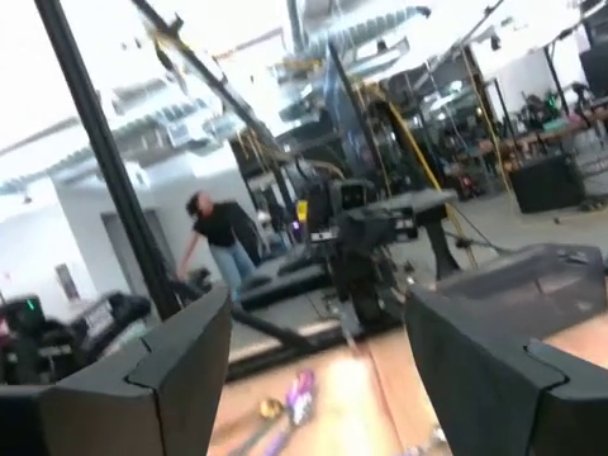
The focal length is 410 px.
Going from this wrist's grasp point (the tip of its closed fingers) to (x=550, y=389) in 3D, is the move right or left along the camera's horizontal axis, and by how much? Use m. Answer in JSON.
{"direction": "right", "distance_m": 0.030}

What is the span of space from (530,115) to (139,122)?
15.525 ft

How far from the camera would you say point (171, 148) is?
17.151 feet

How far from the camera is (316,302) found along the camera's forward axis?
1.22m

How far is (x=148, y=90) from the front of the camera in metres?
4.54

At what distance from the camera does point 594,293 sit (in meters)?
0.55

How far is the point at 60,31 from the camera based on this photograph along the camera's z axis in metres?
0.72

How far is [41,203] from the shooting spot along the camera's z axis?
174.70 inches

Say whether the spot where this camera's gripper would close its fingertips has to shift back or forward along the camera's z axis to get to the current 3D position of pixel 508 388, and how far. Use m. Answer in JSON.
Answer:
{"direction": "back", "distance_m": 0.040}

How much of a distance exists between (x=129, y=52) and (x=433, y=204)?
3642 millimetres

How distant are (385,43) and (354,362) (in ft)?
17.45

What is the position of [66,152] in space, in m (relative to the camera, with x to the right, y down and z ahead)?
(-2.688, -0.853, 4.512)

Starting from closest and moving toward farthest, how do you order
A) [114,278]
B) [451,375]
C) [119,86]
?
[451,375] < [119,86] < [114,278]

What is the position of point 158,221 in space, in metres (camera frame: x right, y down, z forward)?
(-1.886, -0.090, 5.252)

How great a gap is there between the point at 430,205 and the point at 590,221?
3270mm

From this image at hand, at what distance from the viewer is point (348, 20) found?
456.7cm

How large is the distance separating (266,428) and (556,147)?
5.11 m

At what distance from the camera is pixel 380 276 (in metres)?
0.79

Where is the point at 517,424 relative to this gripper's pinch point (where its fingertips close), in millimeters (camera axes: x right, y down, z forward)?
(29, 13, -42)

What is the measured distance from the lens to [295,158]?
16.744ft

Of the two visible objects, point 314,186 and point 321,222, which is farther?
point 314,186

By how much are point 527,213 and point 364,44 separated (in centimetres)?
280.1

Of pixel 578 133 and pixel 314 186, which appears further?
pixel 578 133

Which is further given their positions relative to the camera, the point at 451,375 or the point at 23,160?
the point at 23,160

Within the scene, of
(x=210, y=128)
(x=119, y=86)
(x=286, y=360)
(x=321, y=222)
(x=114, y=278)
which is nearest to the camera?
(x=321, y=222)

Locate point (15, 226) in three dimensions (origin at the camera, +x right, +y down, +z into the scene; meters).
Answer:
(-3.048, -0.020, 4.178)

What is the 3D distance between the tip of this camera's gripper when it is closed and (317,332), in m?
0.74
